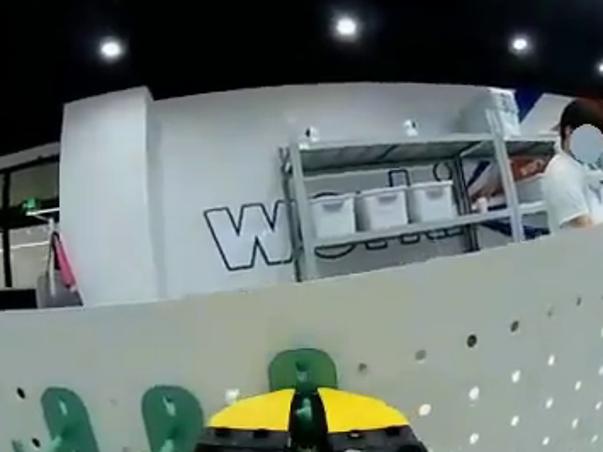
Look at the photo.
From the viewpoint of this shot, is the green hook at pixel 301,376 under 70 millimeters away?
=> no
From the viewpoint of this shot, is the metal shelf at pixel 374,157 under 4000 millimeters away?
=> yes
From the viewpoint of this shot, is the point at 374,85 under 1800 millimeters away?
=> no
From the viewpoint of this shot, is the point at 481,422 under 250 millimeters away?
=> yes
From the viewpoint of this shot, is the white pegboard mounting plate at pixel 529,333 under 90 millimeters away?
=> no
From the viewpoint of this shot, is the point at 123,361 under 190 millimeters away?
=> yes
